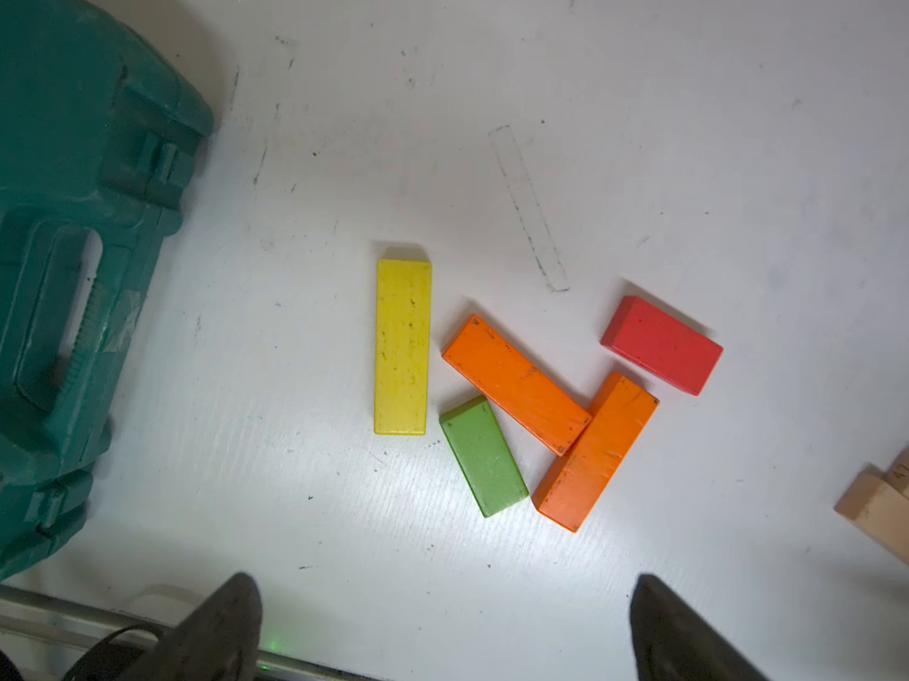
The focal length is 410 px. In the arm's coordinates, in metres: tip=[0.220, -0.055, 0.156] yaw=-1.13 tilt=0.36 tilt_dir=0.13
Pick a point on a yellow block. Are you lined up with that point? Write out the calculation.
Yellow block: at (405, 278)
Going straight down, the gripper lands at: (419, 430)
Error right in the picture ≈ -0.007 m
Error up in the picture ≈ 0.077 m
Picture right, in the arm's axes = (cos(yaw), sin(yaw)) = (cos(-1.13), sin(-1.13)) = (0.427, -0.904)
Picture up, in the arm's axes = (-sin(yaw), cos(yaw)) = (0.904, 0.427)
Move = error right × picture right + error up × picture up = -0.007 × (0.427, -0.904) + 0.077 × (0.904, 0.427) = (0.067, 0.039) m
Goal = tip + move = (0.220, -0.055) + (0.067, 0.039) = (0.287, -0.016) m
Length of the move = √(0.067² + 0.039²) = 0.078 m
Lined up (within 0.02 m)? 0.078 ≥ 0.02, so no
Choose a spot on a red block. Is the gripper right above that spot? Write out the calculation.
Red block: at (645, 334)
Going straight down, the gripper lands at: (419, 430)
Error right in the picture ≈ 0.125 m
Error up in the picture ≈ 0.048 m
Picture right, in the arm's axes = (cos(yaw), sin(yaw)) = (cos(-1.13), sin(-1.13)) = (0.427, -0.904)
Picture up, in the arm's axes = (-sin(yaw), cos(yaw)) = (0.904, 0.427)
Move = error right × picture right + error up × picture up = 0.125 × (0.427, -0.904) + 0.048 × (0.904, 0.427) = (0.097, -0.093) m
Goal = tip + move = (0.220, -0.055) + (0.097, -0.093) = (0.317, -0.148) m
Length of the move = √(0.097² + (-0.093)²) = 0.134 m
Lined up (within 0.02 m)? 0.134 ≥ 0.02, so no
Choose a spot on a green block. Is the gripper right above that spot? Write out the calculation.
Green block: at (470, 429)
Going straight down, the gripper lands at: (419, 430)
Error right in the picture ≈ 0.029 m
Error up in the picture ≈ 0.000 m
Picture right, in the arm's axes = (cos(yaw), sin(yaw)) = (cos(-1.13), sin(-1.13)) = (0.427, -0.904)
Picture up, in the arm's axes = (-sin(yaw), cos(yaw)) = (0.904, 0.427)
Move = error right × picture right + error up × picture up = 0.029 × (0.427, -0.904) + 0.000 × (0.904, 0.427) = (0.012, -0.026) m
Goal = tip + move = (0.220, -0.055) + (0.012, -0.026) = (0.232, -0.081) m
Length of the move = √(0.012² + (-0.026)²) = 0.029 m
Lined up (within 0.02 m)? 0.029 ≥ 0.02, so no
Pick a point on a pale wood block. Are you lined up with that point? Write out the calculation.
Pale wood block: at (873, 505)
Going straight down, the gripper lands at: (419, 430)
Error right in the picture ≈ 0.278 m
Error up in the picture ≈ -0.051 m
Picture right, in the arm's axes = (cos(yaw), sin(yaw)) = (cos(-1.13), sin(-1.13)) = (0.427, -0.904)
Picture up, in the arm's axes = (-sin(yaw), cos(yaw)) = (0.904, 0.427)
Move = error right × picture right + error up × picture up = 0.278 × (0.427, -0.904) + (-0.051) × (0.904, 0.427) = (0.073, -0.273) m
Goal = tip + move = (0.220, -0.055) + (0.073, -0.273) = (0.293, -0.328) m
Length of the move = √(0.073² + (-0.273)²) = 0.283 m
Lined up (within 0.02 m)? 0.283 ≥ 0.02, so no
